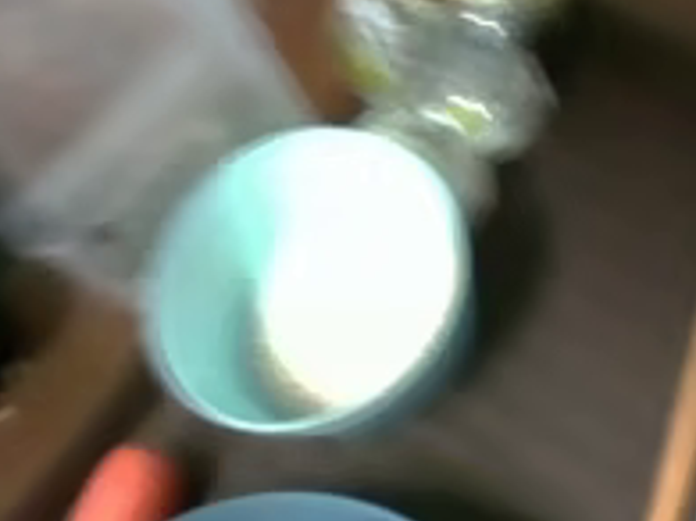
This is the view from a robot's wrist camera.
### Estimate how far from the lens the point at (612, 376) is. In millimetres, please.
419 mm

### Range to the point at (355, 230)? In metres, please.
0.474 m

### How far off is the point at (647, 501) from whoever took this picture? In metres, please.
0.391 m

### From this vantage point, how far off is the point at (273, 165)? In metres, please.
0.473 m

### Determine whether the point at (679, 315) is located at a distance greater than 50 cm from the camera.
no

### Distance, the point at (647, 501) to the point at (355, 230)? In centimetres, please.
16.1 cm

